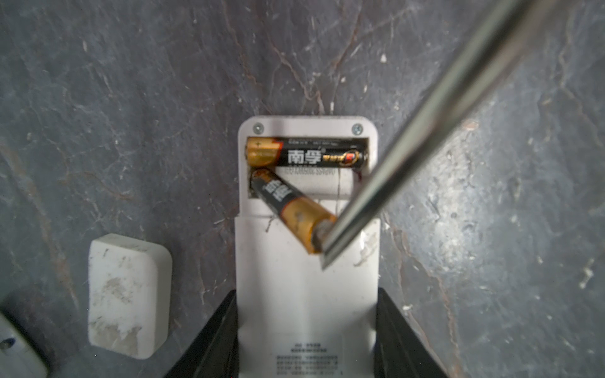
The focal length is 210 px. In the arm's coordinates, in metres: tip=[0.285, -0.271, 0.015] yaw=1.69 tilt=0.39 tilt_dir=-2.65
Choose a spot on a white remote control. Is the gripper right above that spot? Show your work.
White remote control: pixel (307, 314)
Going straight down, the gripper lands at: (304, 304)
Offset right in the image ~ 0.003 m
Offset up in the image ~ 0.006 m (measured parallel to the ground, though from here the point appears below the landing spot)
Image right, in the arm's axes = (cos(yaw), sin(yaw)) = (cos(1.69), sin(1.69)) = (-0.119, 0.993)
Image up, in the arm's axes = (-sin(yaw), cos(yaw)) = (-0.993, -0.119)
Move = offset right * image right + offset up * image up = 0.003 * (-0.119, 0.993) + 0.006 * (-0.993, -0.119) = (-0.006, 0.002) m
Target = tip + move = (0.285, -0.271) + (-0.006, 0.002) = (0.279, -0.269) m
Distance to move = sqrt((-0.006)**2 + 0.002**2) = 0.006 m
Lined up (within 0.02 m)? 0.006 < 0.02, so yes
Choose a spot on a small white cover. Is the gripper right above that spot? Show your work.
Small white cover: pixel (129, 294)
Going straight down, the gripper lands at: (304, 304)
Offset right in the image ~ -0.087 m
Offset up in the image ~ -0.002 m
Image right, in the arm's axes = (cos(yaw), sin(yaw)) = (cos(1.69), sin(1.69)) = (-0.119, 0.993)
Image up, in the arm's axes = (-sin(yaw), cos(yaw)) = (-0.993, -0.119)
Move = offset right * image right + offset up * image up = -0.087 * (-0.119, 0.993) + (-0.002) * (-0.993, -0.119) = (0.012, -0.086) m
Target = tip + move = (0.285, -0.271) + (0.012, -0.086) = (0.297, -0.357) m
Distance to move = sqrt(0.012**2 + (-0.086)**2) = 0.087 m
Lined up (within 0.02 m)? 0.087 >= 0.02, so no
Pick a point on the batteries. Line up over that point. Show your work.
Batteries: pixel (307, 156)
Going straight down, the gripper lands at: (304, 304)
Offset right in the image ~ 0.003 m
Offset up in the image ~ 0.061 m
Image right, in the arm's axes = (cos(yaw), sin(yaw)) = (cos(1.69), sin(1.69)) = (-0.119, 0.993)
Image up, in the arm's axes = (-sin(yaw), cos(yaw)) = (-0.993, -0.119)
Move = offset right * image right + offset up * image up = 0.003 * (-0.119, 0.993) + 0.061 * (-0.993, -0.119) = (-0.061, -0.004) m
Target = tip + move = (0.285, -0.271) + (-0.061, -0.004) = (0.224, -0.275) m
Distance to move = sqrt((-0.061)**2 + (-0.004)**2) = 0.061 m
Lined up before moving (within 0.02 m)? 0.061 >= 0.02, so no
